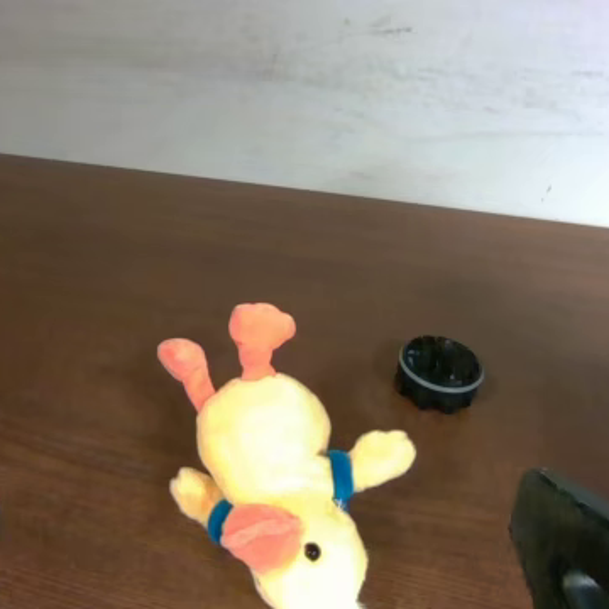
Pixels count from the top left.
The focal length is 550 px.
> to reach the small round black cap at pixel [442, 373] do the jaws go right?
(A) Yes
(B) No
(A) Yes
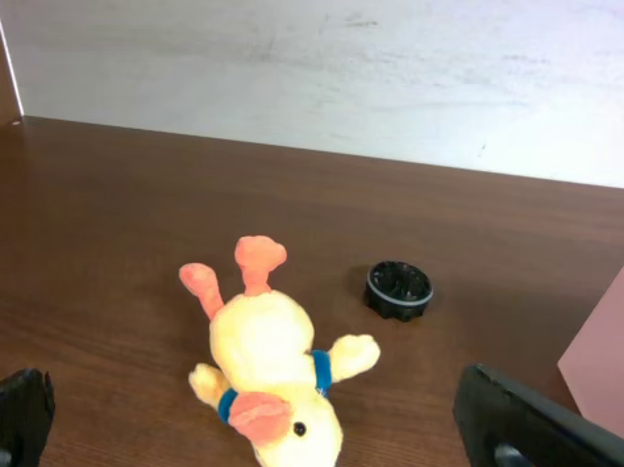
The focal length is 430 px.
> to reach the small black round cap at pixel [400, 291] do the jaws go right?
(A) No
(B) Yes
(B) Yes
